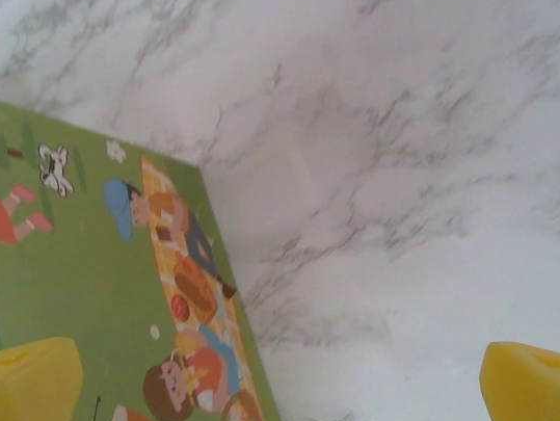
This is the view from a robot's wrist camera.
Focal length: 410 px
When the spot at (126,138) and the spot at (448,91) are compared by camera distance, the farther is the spot at (126,138).
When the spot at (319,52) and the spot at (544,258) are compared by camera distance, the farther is the spot at (319,52).
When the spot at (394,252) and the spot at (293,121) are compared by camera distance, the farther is the spot at (293,121).
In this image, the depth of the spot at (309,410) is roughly 0.25 meters.
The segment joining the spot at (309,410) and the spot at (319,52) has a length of 0.23 meters.
